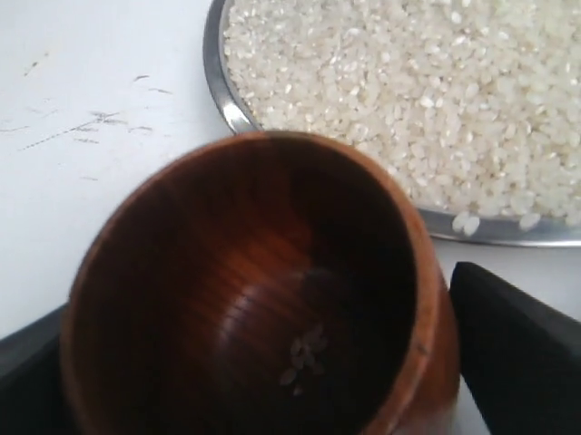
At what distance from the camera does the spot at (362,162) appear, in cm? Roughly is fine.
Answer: 9
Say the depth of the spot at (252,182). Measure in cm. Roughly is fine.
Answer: 11
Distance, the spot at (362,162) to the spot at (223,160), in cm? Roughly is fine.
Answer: 3
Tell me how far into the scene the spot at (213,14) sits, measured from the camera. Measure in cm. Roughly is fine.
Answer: 20
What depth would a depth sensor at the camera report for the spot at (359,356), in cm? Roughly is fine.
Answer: 12
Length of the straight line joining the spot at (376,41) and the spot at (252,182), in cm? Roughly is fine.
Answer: 7
